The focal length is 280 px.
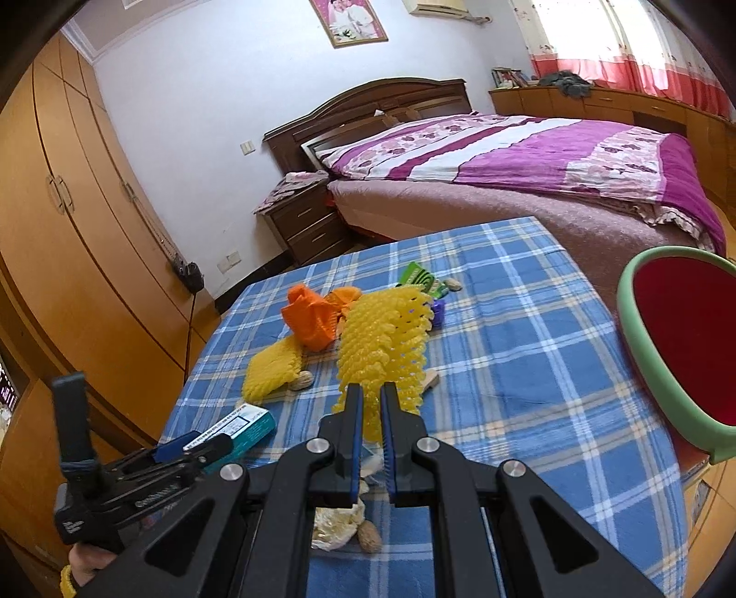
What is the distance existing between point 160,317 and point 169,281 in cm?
40.9

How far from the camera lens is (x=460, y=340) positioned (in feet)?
0.855

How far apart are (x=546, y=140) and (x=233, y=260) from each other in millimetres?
2063

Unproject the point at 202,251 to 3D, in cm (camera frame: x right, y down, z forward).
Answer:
(-117.9, -47.9, 170.4)

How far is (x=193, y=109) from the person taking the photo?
4.070 feet

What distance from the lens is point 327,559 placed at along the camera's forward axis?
5.76 inches

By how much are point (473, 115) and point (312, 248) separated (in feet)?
6.461

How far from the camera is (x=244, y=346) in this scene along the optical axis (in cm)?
39.1

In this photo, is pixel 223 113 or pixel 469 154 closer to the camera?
pixel 469 154

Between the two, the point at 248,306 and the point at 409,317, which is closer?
the point at 409,317

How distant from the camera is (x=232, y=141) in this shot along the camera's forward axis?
4.909 feet

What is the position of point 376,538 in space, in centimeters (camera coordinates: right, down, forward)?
(0.4, 14.4, 14.5)

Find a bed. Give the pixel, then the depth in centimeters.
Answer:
(529, 157), 69.9 centimeters

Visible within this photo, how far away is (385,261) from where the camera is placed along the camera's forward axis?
0.427m

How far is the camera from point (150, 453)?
0.179m

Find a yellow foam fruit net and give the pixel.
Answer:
(387, 341)

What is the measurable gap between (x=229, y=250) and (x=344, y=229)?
844 millimetres

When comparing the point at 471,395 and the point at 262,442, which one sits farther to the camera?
the point at 262,442

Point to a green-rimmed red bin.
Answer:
(681, 341)

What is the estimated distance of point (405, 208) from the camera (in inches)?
44.10
